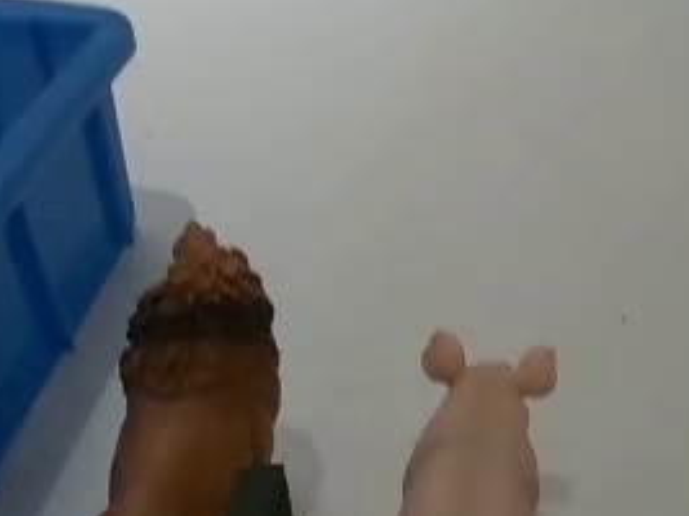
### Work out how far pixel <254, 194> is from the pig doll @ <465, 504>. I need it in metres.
About 0.176 m.

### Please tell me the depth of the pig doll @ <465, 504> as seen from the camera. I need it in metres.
Close to 0.205 m.

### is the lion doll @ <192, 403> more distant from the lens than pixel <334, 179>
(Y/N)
N

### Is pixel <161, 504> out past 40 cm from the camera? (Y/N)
N

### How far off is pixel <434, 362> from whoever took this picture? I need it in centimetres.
28.3 cm or so.

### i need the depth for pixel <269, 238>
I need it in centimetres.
Maybe 34.0 cm.

